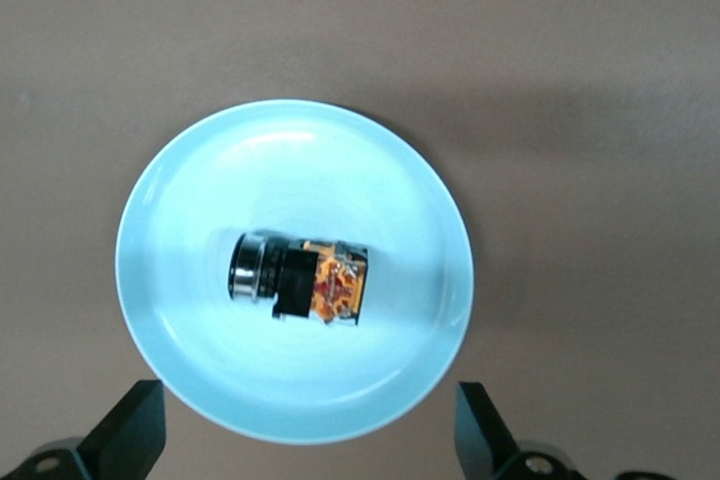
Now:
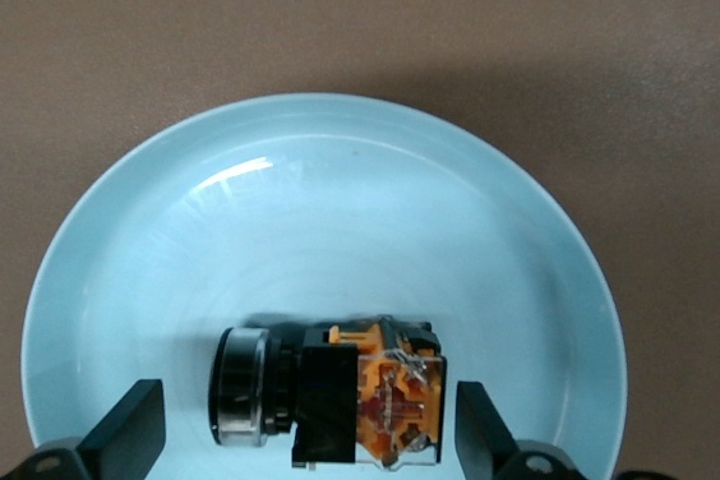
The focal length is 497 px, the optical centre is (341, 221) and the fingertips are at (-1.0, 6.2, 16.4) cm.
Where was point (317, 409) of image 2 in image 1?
[291, 285]
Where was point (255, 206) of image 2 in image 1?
[270, 162]
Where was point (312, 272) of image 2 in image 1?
[299, 207]
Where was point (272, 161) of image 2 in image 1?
[283, 136]
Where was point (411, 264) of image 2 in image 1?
[360, 211]
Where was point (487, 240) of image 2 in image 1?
[406, 202]
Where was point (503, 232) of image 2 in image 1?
[416, 199]
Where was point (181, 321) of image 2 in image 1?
[215, 227]
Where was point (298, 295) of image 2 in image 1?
[289, 220]
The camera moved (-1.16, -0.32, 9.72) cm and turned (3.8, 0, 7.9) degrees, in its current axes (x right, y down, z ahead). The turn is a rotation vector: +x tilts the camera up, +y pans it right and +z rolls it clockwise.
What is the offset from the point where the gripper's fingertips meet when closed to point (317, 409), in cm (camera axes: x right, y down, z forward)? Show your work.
Same point in image 1: (291, 285)
Lens distortion: small
Without the rotation = (291, 285) rotated by (-3.8, 0, -7.9) degrees = (302, 325)
Parallax in y = 325 − 409 = -84 px
Pixels from centre = 325 − 221 = 104 px
Depth = (focal length × move down − pixels from centre × move ahead) ÷ parallax = (497 × (-0.32) − 104 × 9.72) ÷ (-84) = (-159.04 − 1010.88) ÷ (-84) = -1169.92 ÷ (-84) = 13.9 cm
Right of the camera = (x − centre x) × depth ÷ focal length = (317 − 341) × 13.9 ÷ 497 = -0.7 cm
Down from the camera = (y − centre y) × depth ÷ focal length = (409 − 221) × 13.9 ÷ 497 = 5.3 cm
Offset = (right, down, depth) − fingertips = (-0.7, 5.3, 13.9) − (-1.0, 6.2, 16.4) = (0.3, -0.9, -2.5) cm
Between the fingers? maybe
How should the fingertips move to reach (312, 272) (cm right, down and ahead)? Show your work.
Same point in image 1: (299, 207)
Lens distortion: small
Without the rotation = (299, 207) rotated by (-3.8, 0, -7.9) degrees = (300, 246)
Parallax in y = 246 − 272 = -26 px
Pixels from centre = 246 − 221 = 25 px
Depth = (focal length × move down − pixels from centre × move ahead) ÷ parallax = (497 × (-0.32) − 25 × 9.72) ÷ (-26) = (-159.04 − 243) ÷ (-26) = -402.04 ÷ (-26) = 15.5 cm
Right of the camera = (x − centre x) × depth ÷ focal length = (312 − 341) × 15.5 ÷ 497 = -0.9 cm
Down from the camera = (y − centre y) × depth ÷ focal length = (272 − 221) × 15.5 ÷ 497 = 1.6 cm
Offset = (right, down, depth) − fingertips = (-0.9, 1.6, 15.5) − (-1.0, 6.2, 16.4) = (0.1, -4.6, -0.9) cm
Between the fingers? no
